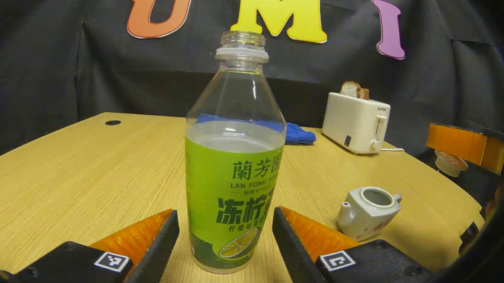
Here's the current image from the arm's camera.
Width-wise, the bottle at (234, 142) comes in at 53 millimeters.
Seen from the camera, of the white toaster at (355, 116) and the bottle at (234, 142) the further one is the white toaster.
